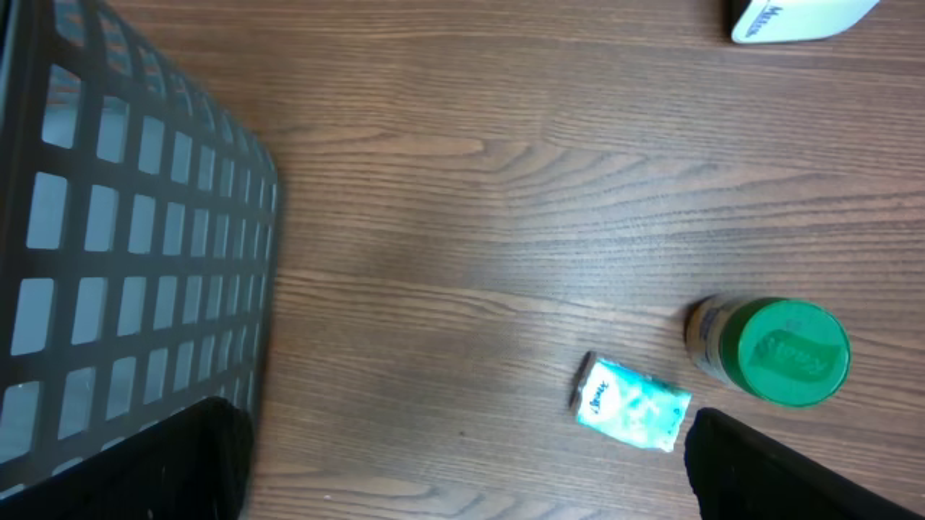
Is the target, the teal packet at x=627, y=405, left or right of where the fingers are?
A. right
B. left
A
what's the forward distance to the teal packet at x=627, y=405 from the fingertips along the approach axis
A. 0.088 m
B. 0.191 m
B
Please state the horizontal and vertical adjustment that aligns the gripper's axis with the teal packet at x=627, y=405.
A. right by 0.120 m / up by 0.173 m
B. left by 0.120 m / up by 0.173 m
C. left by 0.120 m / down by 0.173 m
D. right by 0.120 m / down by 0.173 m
D
